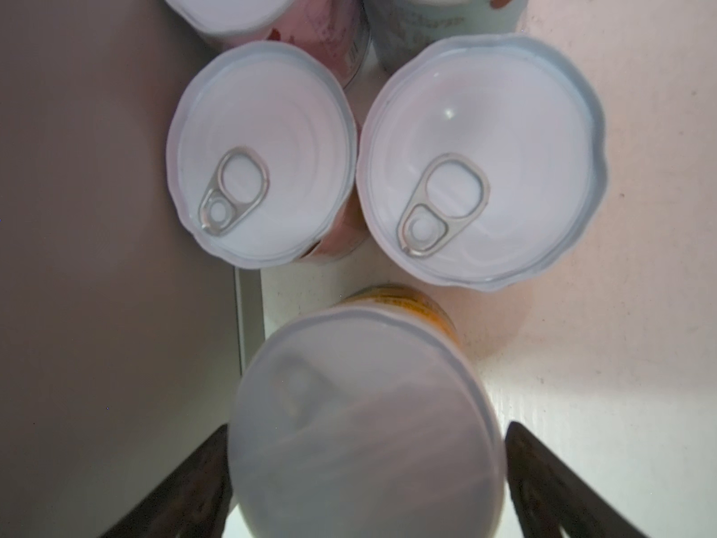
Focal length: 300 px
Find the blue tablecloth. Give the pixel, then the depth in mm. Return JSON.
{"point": null, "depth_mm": null}
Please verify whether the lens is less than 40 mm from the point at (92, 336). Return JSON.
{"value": false}
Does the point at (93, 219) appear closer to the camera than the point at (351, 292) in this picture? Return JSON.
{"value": true}
